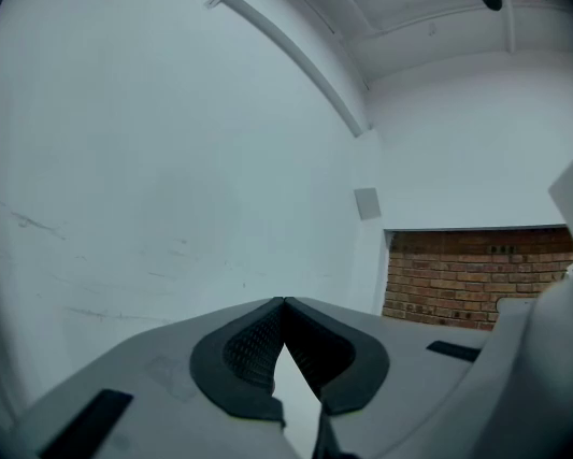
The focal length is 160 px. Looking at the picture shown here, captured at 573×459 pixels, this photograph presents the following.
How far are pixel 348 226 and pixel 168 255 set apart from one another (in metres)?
0.91

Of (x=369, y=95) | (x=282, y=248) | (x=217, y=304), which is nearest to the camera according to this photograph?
(x=217, y=304)

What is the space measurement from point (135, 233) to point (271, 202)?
0.39 metres

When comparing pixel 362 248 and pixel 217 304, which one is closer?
pixel 217 304

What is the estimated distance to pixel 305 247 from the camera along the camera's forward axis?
0.66 metres

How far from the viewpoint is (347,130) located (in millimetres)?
1010

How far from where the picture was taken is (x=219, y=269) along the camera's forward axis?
0.41 meters

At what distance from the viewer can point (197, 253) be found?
0.36 meters

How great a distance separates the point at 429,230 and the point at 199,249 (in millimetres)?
1199

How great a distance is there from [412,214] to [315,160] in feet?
2.34

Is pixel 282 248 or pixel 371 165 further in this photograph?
pixel 371 165

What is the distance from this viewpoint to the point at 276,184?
544 millimetres

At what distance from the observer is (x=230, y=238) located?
0.43 m

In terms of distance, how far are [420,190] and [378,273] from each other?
0.60 meters

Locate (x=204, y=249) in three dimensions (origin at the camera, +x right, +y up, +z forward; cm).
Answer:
(-20.3, -5.3, 37.7)

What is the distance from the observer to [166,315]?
0.30 meters

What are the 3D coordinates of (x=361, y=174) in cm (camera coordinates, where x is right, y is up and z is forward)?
(50.1, 35.9, 99.2)

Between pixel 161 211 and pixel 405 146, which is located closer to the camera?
pixel 161 211

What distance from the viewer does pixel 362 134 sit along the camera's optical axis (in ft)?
3.48

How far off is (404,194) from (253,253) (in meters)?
1.03

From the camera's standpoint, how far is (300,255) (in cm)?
63.5

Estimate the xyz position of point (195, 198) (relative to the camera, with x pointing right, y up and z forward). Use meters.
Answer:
(-0.222, 0.075, 0.357)

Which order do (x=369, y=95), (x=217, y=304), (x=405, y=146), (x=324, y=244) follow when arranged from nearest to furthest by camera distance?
(x=217, y=304) < (x=324, y=244) < (x=405, y=146) < (x=369, y=95)
